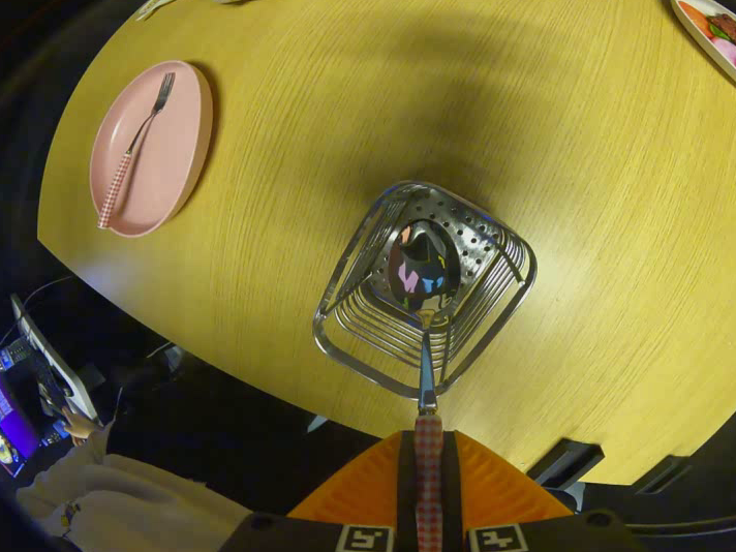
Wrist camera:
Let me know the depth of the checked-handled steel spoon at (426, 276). approximately 193 millimeters
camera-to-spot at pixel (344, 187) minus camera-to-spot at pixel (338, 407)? approximately -57 millimeters
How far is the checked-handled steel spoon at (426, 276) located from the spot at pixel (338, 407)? approximately 190 millimeters
